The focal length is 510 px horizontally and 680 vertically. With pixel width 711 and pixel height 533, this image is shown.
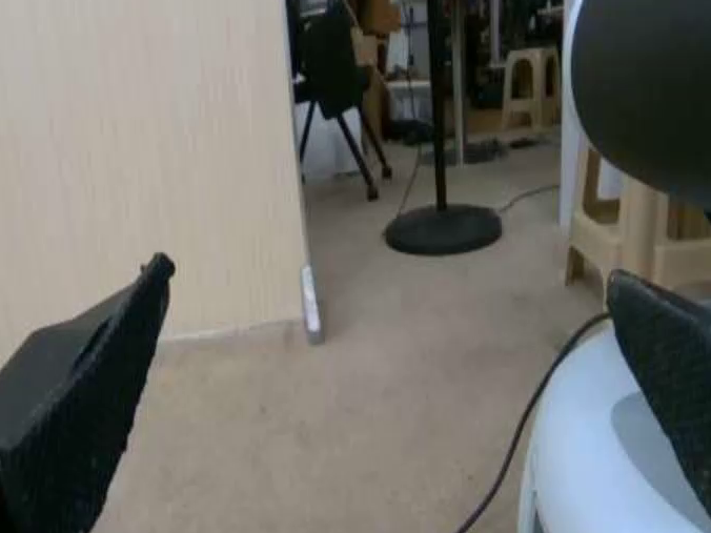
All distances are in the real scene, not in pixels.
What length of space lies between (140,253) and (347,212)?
3.404 feet

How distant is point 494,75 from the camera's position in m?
4.193

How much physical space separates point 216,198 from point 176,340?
0.286 m

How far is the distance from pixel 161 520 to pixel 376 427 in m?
0.362

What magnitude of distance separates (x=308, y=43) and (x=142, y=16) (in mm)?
1048

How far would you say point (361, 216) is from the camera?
6.784 feet

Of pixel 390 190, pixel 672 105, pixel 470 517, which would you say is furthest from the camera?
pixel 390 190

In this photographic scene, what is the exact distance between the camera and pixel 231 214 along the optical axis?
4.004 feet

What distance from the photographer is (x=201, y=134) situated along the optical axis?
1.180 meters

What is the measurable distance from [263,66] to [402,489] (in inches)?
30.41

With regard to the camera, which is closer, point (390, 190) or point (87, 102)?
point (87, 102)

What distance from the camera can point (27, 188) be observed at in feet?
3.781

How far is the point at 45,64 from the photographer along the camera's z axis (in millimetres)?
1113

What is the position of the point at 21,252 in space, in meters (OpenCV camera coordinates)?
(-0.772, -0.024, 1.174)

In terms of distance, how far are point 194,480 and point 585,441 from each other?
0.621m

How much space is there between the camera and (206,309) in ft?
4.111

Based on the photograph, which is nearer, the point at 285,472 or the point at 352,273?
the point at 285,472

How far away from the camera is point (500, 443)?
2.683ft

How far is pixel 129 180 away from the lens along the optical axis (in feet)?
3.863

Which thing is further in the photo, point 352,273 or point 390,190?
point 390,190

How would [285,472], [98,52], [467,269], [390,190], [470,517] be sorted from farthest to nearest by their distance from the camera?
1. [390,190]
2. [467,269]
3. [98,52]
4. [285,472]
5. [470,517]

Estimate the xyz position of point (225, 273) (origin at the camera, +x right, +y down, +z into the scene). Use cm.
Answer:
(-31.5, 1.4, 124.3)

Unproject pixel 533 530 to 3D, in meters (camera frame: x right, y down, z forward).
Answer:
(0.167, 0.185, 0.470)
